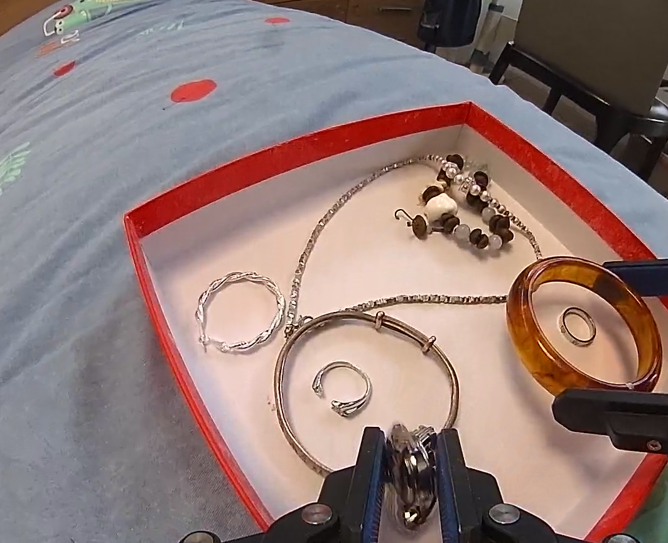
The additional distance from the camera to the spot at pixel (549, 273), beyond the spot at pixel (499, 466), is 28 mm.
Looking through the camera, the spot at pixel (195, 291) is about 170 mm away.
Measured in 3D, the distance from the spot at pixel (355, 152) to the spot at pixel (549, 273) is 117 mm.
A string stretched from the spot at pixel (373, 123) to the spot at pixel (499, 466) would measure 175 mm.
